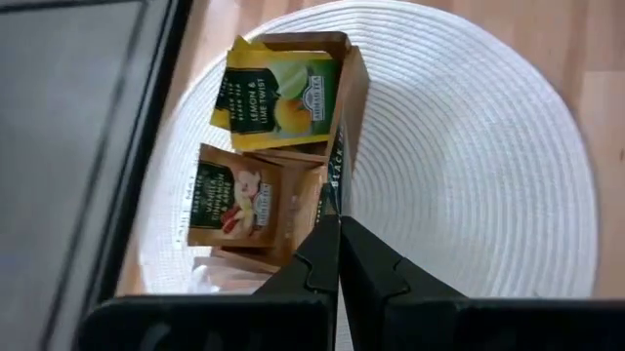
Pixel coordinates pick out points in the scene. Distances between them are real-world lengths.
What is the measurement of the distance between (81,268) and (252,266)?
24.9 centimetres

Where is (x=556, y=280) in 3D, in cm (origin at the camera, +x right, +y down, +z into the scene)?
(14.8, 6.2, 19.2)

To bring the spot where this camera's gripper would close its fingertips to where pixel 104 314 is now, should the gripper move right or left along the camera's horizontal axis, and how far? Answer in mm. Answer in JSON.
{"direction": "left", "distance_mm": 32}

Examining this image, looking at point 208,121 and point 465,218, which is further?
point 208,121

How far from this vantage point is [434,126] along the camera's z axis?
0.235 meters

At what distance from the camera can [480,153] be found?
0.220 metres

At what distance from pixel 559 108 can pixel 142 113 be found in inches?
14.37

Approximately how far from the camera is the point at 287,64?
21.7 centimetres

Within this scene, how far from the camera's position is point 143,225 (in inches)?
12.21

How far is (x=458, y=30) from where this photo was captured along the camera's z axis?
0.798 ft

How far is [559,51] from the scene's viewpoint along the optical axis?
8.55 inches

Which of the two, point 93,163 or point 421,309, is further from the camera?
point 93,163

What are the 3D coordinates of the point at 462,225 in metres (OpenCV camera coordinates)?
(0.101, 0.032, 0.215)

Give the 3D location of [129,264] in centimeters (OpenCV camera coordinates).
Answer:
(-18.2, 8.4, 30.8)

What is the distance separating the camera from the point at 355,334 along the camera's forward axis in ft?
0.267

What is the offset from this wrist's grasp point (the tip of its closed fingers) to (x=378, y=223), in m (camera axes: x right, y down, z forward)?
(0.037, 0.014, 0.125)

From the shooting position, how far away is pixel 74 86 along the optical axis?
393 mm

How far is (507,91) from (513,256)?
115 mm

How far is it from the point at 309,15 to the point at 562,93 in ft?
0.702

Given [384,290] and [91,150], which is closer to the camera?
[384,290]

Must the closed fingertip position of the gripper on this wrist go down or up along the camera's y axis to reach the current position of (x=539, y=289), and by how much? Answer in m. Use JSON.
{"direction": "down", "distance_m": 0.049}

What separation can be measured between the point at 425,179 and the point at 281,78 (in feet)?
0.410

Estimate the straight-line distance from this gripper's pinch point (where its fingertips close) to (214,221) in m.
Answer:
0.121

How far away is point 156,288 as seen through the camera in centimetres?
29.0

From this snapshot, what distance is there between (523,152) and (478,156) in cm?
2.8

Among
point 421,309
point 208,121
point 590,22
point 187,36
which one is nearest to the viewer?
point 421,309

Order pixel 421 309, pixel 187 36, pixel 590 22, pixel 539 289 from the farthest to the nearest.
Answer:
pixel 187 36 → pixel 590 22 → pixel 539 289 → pixel 421 309
